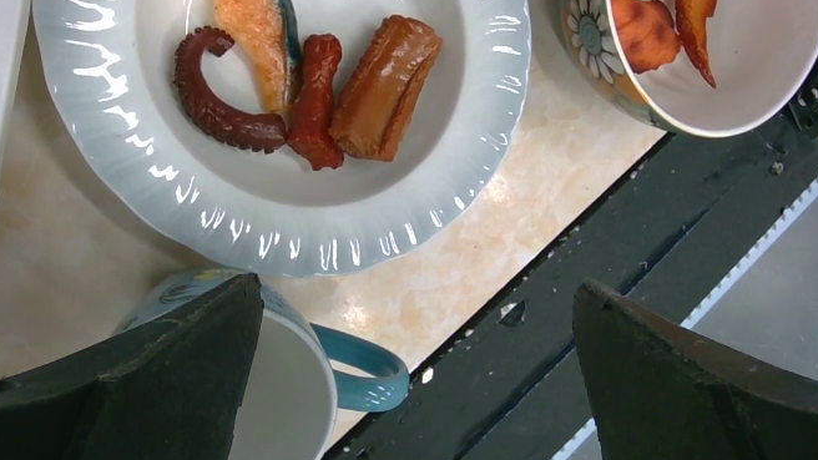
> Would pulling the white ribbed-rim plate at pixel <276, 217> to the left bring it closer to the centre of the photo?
no
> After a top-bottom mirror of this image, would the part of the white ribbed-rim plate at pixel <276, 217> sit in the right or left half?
left
